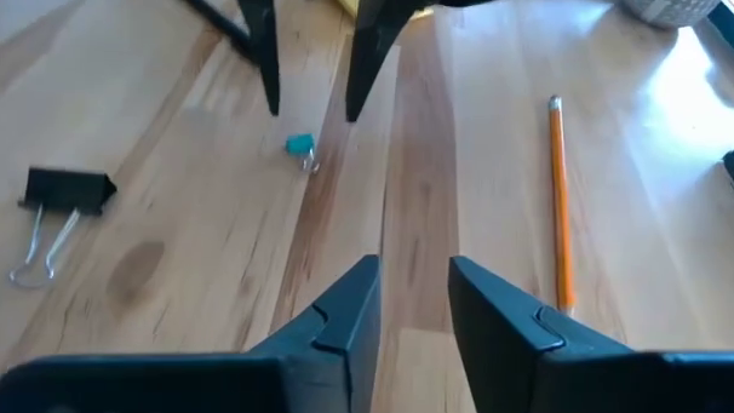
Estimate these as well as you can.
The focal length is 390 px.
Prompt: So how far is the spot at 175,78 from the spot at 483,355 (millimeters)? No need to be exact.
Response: 260 mm

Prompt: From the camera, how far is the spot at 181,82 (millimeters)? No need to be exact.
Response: 257 mm

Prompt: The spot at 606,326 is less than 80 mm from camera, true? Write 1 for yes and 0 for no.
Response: 0

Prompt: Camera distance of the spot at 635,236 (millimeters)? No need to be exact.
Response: 234 mm

